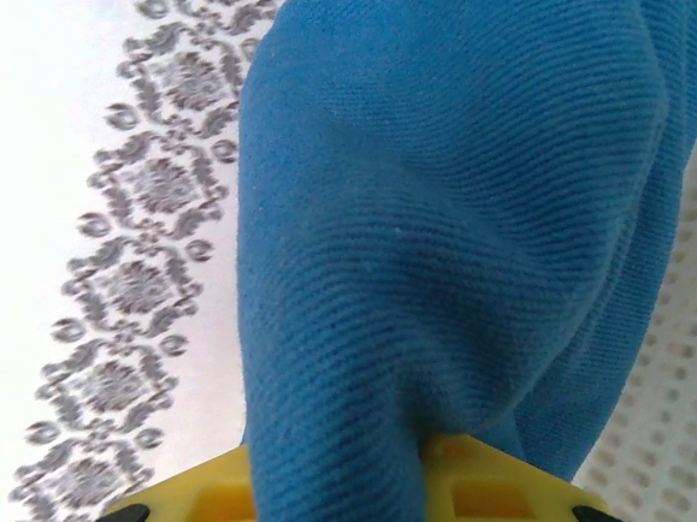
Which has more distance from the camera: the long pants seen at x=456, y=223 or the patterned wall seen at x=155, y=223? That's the patterned wall.
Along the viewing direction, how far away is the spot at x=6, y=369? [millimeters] That's 248 mm.
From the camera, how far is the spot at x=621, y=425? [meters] Roughly 0.205 m.
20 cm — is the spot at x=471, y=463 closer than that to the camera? yes
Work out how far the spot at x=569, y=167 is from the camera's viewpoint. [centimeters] Approximately 7.1 cm.
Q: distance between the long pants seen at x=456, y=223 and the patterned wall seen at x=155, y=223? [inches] Just about 9.4 in.
